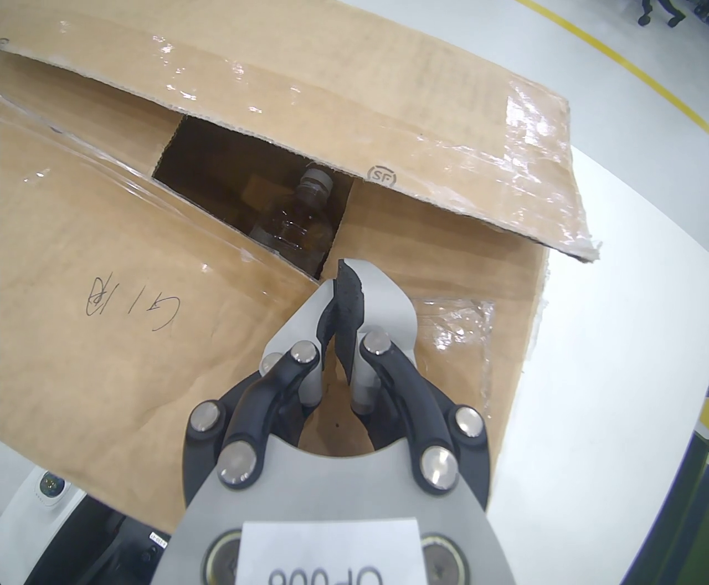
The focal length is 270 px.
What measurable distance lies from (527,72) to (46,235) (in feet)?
5.85

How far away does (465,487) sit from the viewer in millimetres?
54

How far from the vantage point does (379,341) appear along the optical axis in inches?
3.33

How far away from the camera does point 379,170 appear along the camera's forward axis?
4.09 inches

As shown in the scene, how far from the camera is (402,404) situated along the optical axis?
0.07 meters

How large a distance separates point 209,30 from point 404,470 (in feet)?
0.64

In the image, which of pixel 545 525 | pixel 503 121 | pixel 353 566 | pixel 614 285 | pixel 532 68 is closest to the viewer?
pixel 353 566

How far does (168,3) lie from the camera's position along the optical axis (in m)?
0.13

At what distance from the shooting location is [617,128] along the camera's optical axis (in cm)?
111.2

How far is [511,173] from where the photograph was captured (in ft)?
0.38

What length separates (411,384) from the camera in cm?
7.4

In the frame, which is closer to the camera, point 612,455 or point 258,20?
point 258,20

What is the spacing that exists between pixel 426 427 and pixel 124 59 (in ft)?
0.61

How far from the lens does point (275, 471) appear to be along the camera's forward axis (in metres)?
0.06

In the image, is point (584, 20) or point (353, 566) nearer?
point (353, 566)

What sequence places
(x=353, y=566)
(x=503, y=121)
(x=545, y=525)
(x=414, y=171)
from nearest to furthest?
1. (x=353, y=566)
2. (x=414, y=171)
3. (x=503, y=121)
4. (x=545, y=525)

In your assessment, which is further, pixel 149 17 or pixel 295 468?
pixel 149 17

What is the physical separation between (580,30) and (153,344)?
92.38 inches

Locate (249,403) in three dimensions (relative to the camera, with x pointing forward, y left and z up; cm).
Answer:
(6.9, 2.4, -3.1)

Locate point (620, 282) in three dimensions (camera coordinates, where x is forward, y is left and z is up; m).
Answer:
(0.274, -0.315, 0.002)

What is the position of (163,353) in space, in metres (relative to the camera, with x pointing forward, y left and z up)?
(0.127, 0.086, -0.033)
